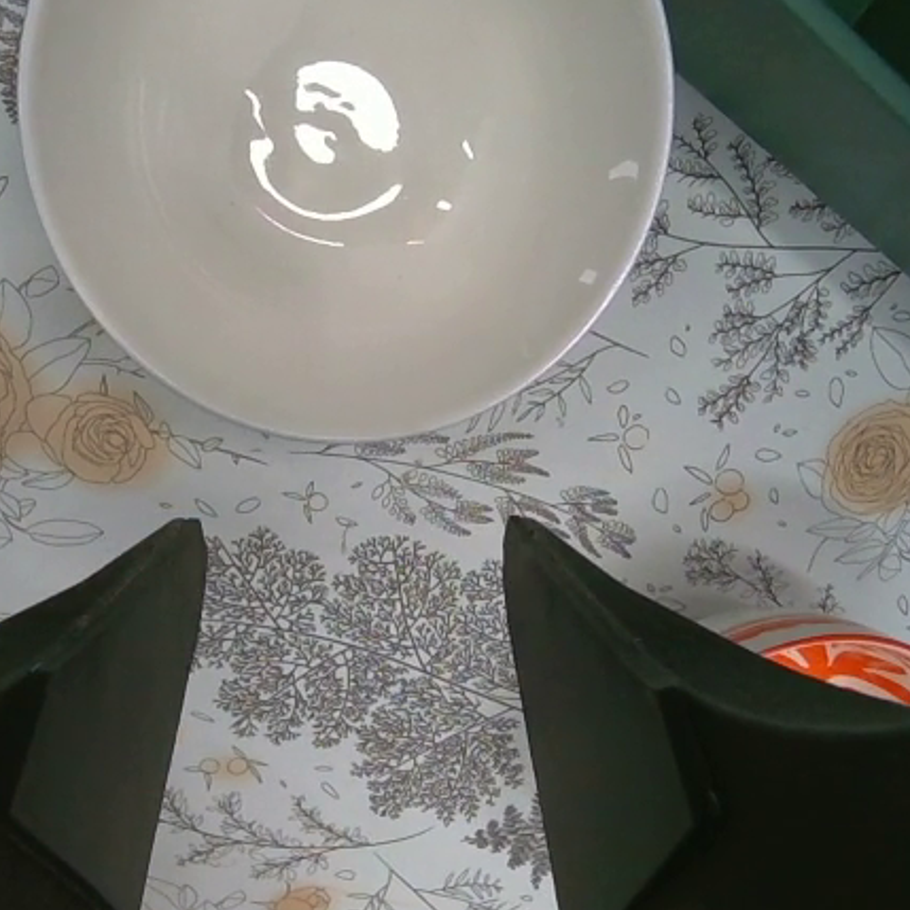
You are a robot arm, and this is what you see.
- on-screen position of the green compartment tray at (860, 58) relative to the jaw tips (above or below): above
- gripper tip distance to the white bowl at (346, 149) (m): 0.109
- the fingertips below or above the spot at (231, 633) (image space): above
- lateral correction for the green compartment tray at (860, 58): right
